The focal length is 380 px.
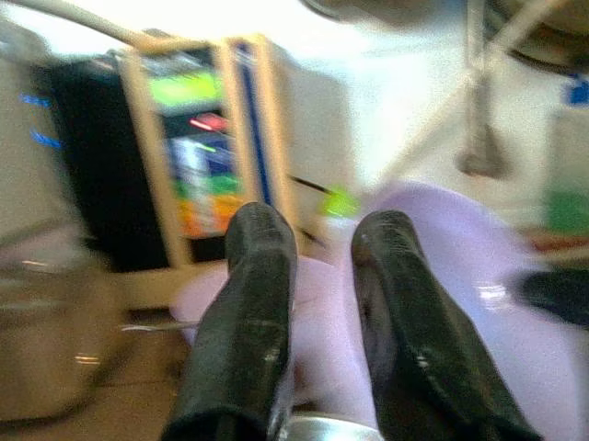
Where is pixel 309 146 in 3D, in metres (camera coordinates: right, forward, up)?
(0.019, 0.526, 0.105)

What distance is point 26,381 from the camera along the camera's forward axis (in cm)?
27.2

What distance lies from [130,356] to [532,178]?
0.565 meters

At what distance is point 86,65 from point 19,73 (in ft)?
0.191

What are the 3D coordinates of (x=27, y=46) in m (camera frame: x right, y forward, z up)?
(-0.238, 0.327, 0.155)

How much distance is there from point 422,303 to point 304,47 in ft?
1.640

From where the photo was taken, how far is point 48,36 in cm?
34.2

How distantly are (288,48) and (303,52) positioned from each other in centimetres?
2.1

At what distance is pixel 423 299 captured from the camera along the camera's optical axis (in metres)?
0.064

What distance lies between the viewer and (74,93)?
355 millimetres

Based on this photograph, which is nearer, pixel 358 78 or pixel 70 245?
pixel 70 245

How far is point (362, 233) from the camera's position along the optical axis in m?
0.092

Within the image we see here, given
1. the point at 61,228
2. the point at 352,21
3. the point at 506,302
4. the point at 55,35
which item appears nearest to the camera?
the point at 506,302

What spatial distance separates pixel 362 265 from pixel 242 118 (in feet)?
0.995

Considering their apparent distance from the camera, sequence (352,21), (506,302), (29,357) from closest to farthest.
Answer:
(506,302), (29,357), (352,21)

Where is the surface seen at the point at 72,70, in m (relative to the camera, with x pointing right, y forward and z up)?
(-0.212, 0.350, 0.143)

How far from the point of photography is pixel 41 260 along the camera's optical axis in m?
0.273

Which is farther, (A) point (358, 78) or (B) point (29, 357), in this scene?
(A) point (358, 78)

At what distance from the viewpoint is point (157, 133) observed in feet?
1.189

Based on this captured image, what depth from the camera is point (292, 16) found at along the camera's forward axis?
48.8cm

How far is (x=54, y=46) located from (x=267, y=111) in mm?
205

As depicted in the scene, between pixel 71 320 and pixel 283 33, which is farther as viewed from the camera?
pixel 283 33

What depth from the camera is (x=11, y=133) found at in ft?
0.887
